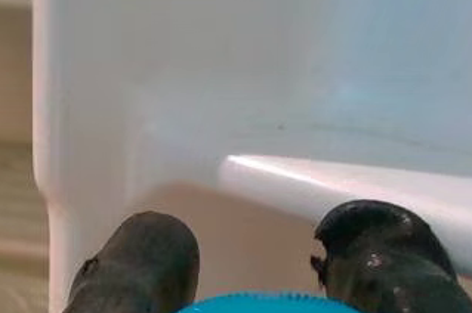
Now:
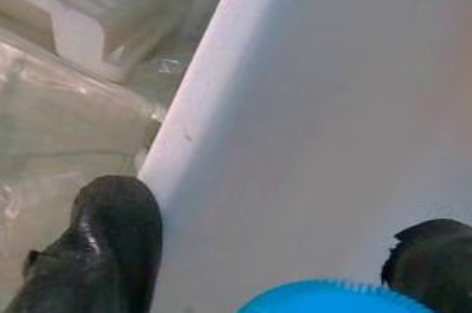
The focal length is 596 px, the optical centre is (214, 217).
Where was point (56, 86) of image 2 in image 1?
hidden
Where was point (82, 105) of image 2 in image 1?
hidden
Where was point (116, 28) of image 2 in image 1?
hidden
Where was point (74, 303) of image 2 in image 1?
on the gripper
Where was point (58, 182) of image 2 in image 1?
out of view
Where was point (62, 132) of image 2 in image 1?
out of view
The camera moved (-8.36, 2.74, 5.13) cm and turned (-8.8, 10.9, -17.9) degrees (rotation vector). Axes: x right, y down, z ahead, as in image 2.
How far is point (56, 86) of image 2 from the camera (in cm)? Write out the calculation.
In image 1: hidden, so can't triangulate
Depth: about 30.6 cm
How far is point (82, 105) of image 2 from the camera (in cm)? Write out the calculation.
In image 1: hidden, so can't triangulate
Depth: about 31.1 cm
